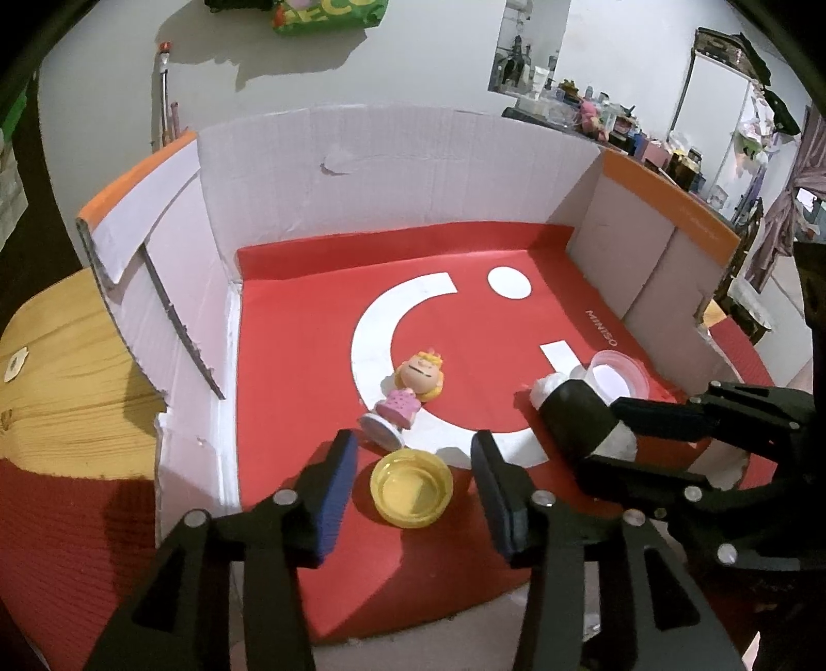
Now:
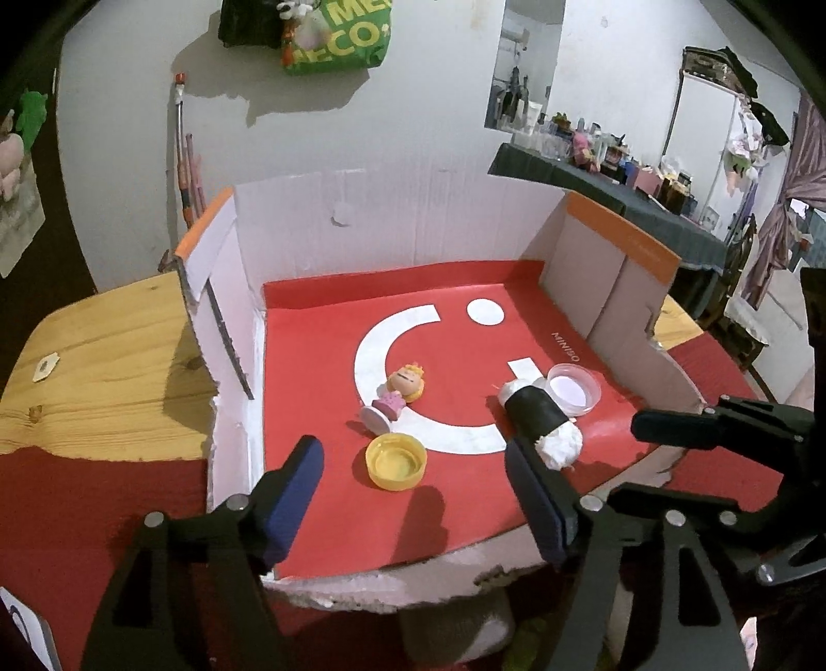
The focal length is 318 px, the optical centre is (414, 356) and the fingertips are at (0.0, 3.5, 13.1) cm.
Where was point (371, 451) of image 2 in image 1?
[377, 475]
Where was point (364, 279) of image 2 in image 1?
[365, 241]
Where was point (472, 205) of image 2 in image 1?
[499, 155]
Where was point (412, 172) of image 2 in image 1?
[427, 112]
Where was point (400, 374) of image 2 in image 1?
[412, 367]
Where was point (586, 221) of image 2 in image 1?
[626, 184]
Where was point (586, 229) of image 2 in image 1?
[626, 194]
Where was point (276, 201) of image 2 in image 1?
[254, 146]
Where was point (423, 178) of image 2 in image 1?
[441, 119]
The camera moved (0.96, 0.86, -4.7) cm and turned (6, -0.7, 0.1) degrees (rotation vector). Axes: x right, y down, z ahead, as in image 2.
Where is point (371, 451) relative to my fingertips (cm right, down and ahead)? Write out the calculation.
Same point in image 1: (377, 475)
Lens distortion: small
With the camera's turn undone = (377, 475) rotated by (-6, 0.7, -0.1) degrees = (380, 515)
Parallax in y = 515 - 451 = 64 px
Pixels from centre = 515 - 356 = 159 px
Depth = (focal length * move down - pixels from centre * move ahead) / parallax = (318 * 0.86 - 159 * (-4.7)) / 64 = (273.48 - (-747.3)) / 64 = 1020.78 / 64 = 15.9 cm
Right of the camera ≈ -2.2 cm
Down from the camera ≈ 4.9 cm
Offset = (right, down, depth) - fingertips = (-2.2, 4.9, 15.9) - (0.0, 3.5, 13.1) = (-2.2, 1.4, 2.8) cm
Between the fingers? no
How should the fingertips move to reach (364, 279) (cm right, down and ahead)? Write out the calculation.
Same point in image 1: (365, 241)
Lens distortion: small
With the camera's turn undone = (365, 241) rotated by (-6, 0.7, -0.1) degrees = (370, 278)
Parallax in x = 370 - 364 = 6 px, too small to triangulate
Depth by eye ≈ 24.6 cm
Right of the camera ≈ -3.9 cm
Down from the camera ≈ -6.2 cm
Offset = (right, down, depth) - fingertips = (-3.9, -6.2, 24.6) - (0.0, 3.5, 13.1) = (-3.9, -9.7, 11.5) cm
Between the fingers? no
